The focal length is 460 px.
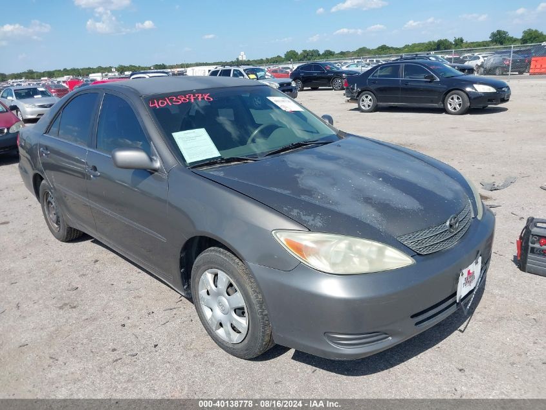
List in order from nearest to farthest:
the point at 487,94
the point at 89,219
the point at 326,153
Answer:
the point at 326,153
the point at 89,219
the point at 487,94

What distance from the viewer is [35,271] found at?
437 centimetres

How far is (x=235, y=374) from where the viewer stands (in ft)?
9.03

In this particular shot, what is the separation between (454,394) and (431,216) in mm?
985

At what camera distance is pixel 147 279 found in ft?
13.3

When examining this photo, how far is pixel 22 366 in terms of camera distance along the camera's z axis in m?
2.96

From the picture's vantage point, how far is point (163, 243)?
3.19 metres

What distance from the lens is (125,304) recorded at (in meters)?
3.65

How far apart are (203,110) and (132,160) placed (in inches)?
30.4

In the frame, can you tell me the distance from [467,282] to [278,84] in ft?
60.0

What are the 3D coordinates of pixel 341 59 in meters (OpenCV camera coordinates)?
(6.18, -13.18, 41.25)

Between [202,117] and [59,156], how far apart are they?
1.74 m

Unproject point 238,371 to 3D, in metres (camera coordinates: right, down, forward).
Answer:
(-0.21, 1.01, 2.78)

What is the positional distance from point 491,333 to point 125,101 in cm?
315

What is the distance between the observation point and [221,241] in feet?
8.77

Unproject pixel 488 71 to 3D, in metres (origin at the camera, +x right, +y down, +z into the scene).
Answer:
(11.83, -7.33, 25.07)

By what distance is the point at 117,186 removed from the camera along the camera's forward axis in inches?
139

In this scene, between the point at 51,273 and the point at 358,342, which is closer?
the point at 358,342

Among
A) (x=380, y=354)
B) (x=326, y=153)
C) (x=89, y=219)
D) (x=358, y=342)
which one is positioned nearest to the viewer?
(x=358, y=342)

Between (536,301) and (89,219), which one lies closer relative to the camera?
(536,301)

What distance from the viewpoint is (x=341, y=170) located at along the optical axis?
3129mm

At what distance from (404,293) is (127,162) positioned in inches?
76.8

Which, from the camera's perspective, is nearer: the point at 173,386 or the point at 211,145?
the point at 173,386
